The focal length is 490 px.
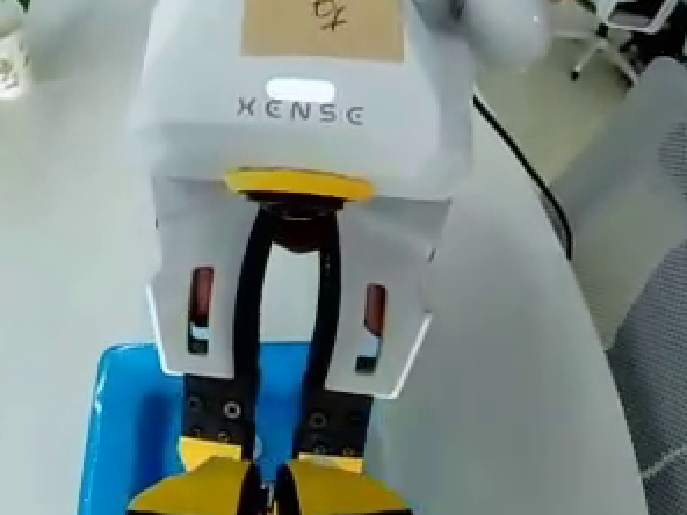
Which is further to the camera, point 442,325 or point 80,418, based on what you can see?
point 442,325

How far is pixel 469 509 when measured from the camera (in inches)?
9.40

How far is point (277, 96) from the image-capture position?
6.8cm

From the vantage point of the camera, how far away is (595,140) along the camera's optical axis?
13.67 inches

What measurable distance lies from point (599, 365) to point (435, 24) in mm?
294

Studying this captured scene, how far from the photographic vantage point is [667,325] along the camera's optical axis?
29.7cm

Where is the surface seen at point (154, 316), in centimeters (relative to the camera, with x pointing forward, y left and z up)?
(14.1, 5.7, -1.8)

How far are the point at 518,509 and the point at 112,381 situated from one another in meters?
0.232

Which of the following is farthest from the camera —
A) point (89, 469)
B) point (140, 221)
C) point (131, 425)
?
point (140, 221)

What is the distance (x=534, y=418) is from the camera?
0.274 meters

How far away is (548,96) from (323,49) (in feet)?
6.726

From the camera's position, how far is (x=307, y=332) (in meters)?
0.301

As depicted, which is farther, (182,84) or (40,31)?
(40,31)

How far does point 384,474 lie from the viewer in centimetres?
24.9

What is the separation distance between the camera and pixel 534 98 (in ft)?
5.891

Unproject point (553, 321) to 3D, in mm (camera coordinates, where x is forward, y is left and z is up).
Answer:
(316, -147, -44)

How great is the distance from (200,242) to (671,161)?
338 mm

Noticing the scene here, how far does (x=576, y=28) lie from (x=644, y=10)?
1.868 feet

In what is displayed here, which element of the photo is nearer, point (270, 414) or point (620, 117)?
point (270, 414)

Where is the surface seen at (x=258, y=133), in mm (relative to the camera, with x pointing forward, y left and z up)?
(71, 12, 19)

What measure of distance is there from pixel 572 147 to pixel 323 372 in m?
1.755

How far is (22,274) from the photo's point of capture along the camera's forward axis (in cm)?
30.7

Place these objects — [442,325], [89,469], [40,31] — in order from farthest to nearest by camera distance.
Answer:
[40,31] > [442,325] > [89,469]
